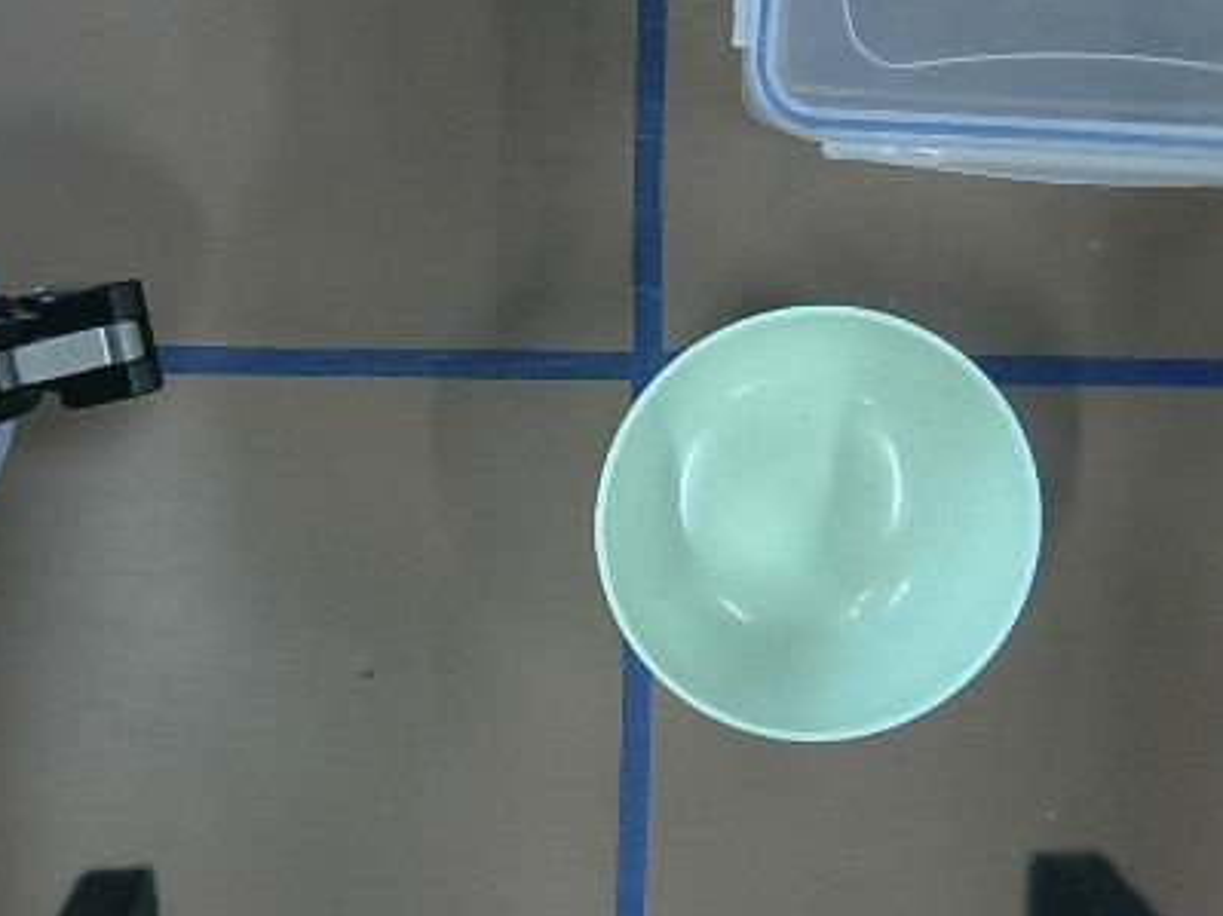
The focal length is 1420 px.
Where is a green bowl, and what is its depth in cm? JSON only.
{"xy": [816, 510], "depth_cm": 47.6}
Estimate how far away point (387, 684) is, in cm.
49.2
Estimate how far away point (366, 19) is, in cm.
47.0
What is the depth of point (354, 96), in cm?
47.2
